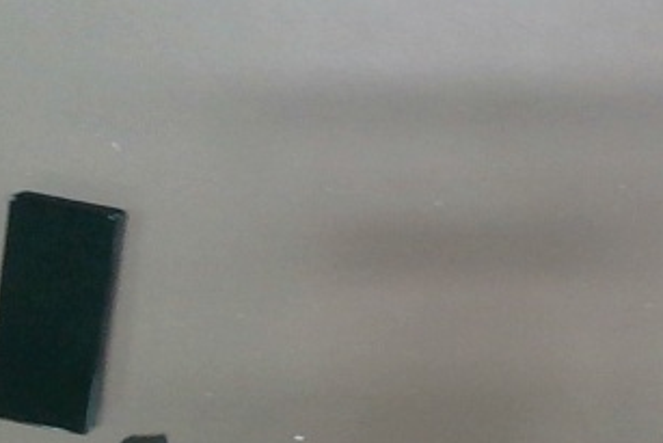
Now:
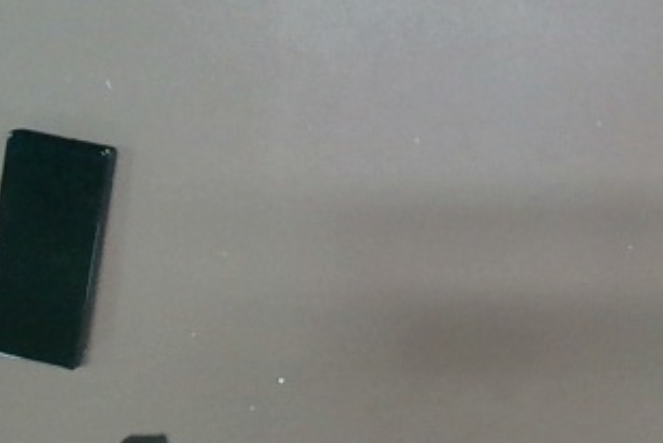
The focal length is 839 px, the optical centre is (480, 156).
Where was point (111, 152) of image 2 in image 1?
[119, 215]
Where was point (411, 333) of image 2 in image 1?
[430, 391]
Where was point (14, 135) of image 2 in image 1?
[17, 197]
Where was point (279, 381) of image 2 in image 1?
[297, 439]
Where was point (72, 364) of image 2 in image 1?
[83, 429]
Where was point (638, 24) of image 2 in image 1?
[662, 88]
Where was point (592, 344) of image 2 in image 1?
[609, 399]
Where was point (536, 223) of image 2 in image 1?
[556, 284]
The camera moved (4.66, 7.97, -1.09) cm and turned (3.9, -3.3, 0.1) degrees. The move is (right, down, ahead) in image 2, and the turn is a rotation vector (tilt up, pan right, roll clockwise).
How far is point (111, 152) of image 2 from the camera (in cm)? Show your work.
Same point in image 1: (119, 215)
Lens distortion: small
With the camera's turn undone = (119, 215) rotated by (-3.9, 3.3, -0.1) degrees = (173, 271)
Disparity in y = 271 - 152 = 119 px
Pixels from centre = 271 - 156 = 115 px
Depth = (focal length * move down - pixels from centre * move ahead) / disparity = (839 * 7.97 - 115 * (-1.09)) / 119 = (6686.83 - (-125.35)) / 119 = 6812.18 / 119 = 57.2 cm
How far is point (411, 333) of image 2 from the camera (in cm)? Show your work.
Same point in image 1: (430, 391)
Lens distortion: small
With the camera's turn undone = (430, 391) rotated by (-3.9, 3.3, -0.1) degrees = (478, 453)
Disparity in y = 453 - 333 = 120 px
Pixels from centre = 453 - 156 = 297 px
Depth = (focal length * move down - pixels from centre * move ahead) / disparity = (839 * 7.97 - 297 * (-1.09)) / 120 = (6686.83 - (-323.73)) / 120 = 7010.56 / 120 = 58.4 cm
